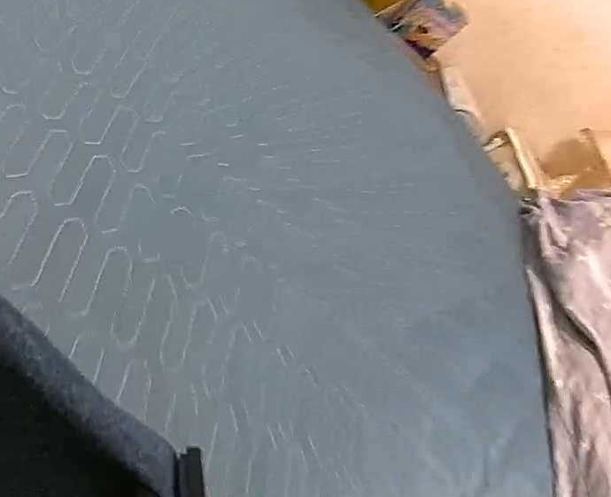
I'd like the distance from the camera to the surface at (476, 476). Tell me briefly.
About 58.2 cm from the camera.

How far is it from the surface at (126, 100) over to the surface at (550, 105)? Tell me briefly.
About 197.6 cm apart.

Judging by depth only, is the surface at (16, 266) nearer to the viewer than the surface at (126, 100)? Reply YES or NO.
YES.

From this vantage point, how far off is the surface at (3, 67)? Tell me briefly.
The camera is 31.0 cm from the surface at (3, 67).

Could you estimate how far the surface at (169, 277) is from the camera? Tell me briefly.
Its depth is about 34.0 cm.

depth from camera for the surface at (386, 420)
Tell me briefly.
Estimated at 46.9 cm.

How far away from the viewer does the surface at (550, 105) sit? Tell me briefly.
I'd say 195.8 cm.

